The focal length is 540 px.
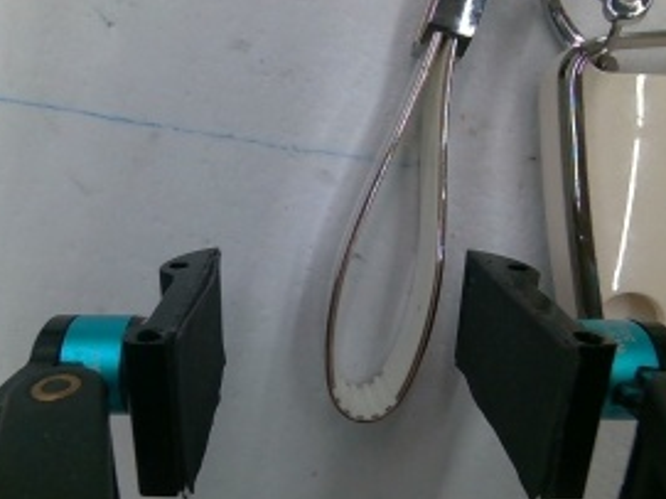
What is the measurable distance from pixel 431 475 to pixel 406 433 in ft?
0.040

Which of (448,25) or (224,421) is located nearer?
(448,25)

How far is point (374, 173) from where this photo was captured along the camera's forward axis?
0.390 ft

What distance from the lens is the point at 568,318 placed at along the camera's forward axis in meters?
0.078

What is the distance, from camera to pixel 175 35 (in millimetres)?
116

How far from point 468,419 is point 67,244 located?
0.103 meters

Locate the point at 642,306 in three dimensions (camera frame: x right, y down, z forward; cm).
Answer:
(6.8, 1.3, 12.2)

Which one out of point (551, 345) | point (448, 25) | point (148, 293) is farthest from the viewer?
point (148, 293)

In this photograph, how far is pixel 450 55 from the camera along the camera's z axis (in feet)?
0.352

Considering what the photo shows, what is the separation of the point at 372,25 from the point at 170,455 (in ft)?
0.306

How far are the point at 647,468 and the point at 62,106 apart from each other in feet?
0.416

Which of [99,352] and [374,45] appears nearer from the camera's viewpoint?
[99,352]

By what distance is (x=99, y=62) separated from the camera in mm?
117

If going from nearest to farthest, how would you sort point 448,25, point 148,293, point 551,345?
point 551,345, point 448,25, point 148,293

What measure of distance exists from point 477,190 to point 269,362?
61 mm

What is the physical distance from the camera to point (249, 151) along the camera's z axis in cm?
11.9

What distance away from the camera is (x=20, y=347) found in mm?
125

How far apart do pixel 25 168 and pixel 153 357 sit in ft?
0.253

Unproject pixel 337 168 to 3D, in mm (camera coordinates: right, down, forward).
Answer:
(1, -18, 120)

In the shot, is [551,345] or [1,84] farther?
[1,84]

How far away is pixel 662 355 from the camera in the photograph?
3.08 inches

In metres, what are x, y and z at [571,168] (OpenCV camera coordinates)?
(0.046, -0.016, 0.108)

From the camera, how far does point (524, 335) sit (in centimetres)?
8.0
